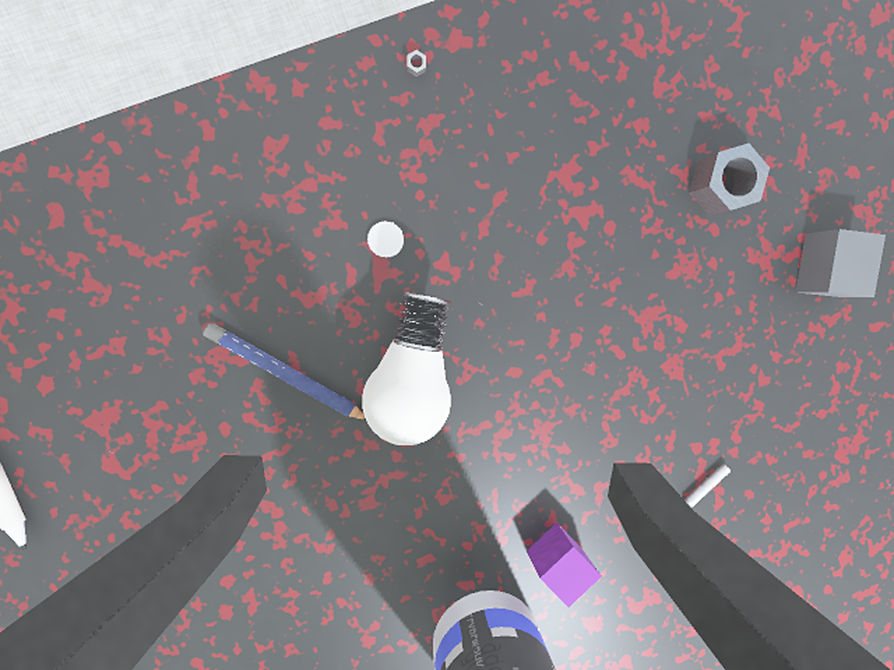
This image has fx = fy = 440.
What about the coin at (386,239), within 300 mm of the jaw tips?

Yes

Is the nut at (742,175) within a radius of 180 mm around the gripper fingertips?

No

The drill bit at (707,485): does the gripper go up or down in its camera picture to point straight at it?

Down

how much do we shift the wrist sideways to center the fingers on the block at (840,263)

226 mm right

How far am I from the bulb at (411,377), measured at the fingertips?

97 mm

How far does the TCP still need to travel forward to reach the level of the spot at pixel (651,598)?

111 mm

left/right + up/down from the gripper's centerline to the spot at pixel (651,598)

134 mm right; 182 mm down

